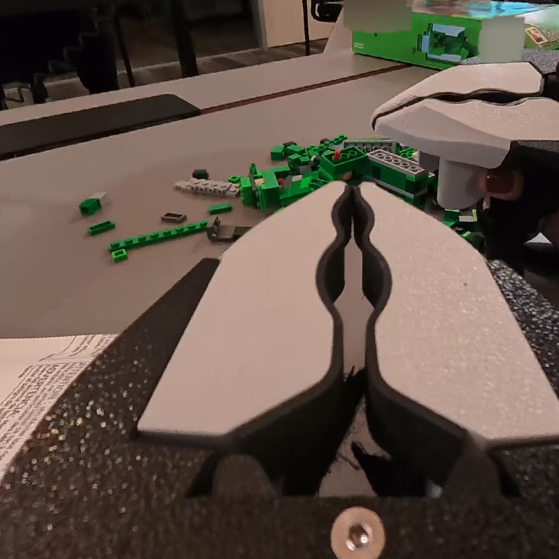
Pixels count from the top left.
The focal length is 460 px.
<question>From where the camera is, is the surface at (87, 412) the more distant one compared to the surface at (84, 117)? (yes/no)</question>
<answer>no</answer>
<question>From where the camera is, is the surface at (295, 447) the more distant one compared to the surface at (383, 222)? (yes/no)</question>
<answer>no</answer>
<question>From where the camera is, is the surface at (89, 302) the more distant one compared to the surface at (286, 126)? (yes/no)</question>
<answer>no</answer>
